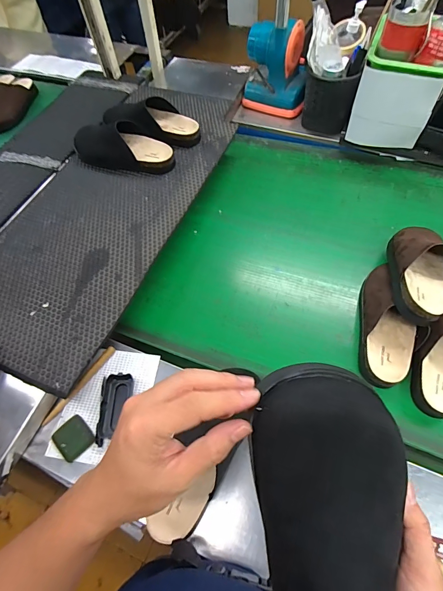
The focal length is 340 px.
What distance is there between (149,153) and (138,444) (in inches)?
31.59

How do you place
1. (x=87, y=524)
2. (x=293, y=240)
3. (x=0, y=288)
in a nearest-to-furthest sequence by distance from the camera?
1. (x=87, y=524)
2. (x=0, y=288)
3. (x=293, y=240)

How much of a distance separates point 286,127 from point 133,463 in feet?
3.526

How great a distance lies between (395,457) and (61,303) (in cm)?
63.3

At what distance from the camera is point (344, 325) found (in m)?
0.695

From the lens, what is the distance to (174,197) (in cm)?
81.6

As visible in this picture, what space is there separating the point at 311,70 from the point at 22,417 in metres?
1.025

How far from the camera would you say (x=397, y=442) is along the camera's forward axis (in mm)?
237

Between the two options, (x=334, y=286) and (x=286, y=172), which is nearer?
(x=334, y=286)

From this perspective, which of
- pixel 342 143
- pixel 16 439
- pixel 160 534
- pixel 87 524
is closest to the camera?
pixel 87 524

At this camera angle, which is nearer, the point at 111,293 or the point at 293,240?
the point at 111,293

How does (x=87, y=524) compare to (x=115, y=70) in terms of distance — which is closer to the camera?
(x=87, y=524)

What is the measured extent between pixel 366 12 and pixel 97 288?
1.127 m

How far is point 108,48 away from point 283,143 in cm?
60.7

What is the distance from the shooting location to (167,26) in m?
2.246

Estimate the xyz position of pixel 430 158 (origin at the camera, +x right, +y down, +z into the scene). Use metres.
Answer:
(0.543, -0.357, 0.878)

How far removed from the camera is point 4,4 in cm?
150.7

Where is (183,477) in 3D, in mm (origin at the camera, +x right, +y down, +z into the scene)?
(-25, 120, 223)

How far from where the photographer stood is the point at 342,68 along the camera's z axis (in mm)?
872

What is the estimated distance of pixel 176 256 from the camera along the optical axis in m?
0.824

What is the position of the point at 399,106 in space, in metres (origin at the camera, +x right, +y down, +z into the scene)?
(0.425, -0.450, 0.806)

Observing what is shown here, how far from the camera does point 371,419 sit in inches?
8.97

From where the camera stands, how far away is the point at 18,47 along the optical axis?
1.538 meters
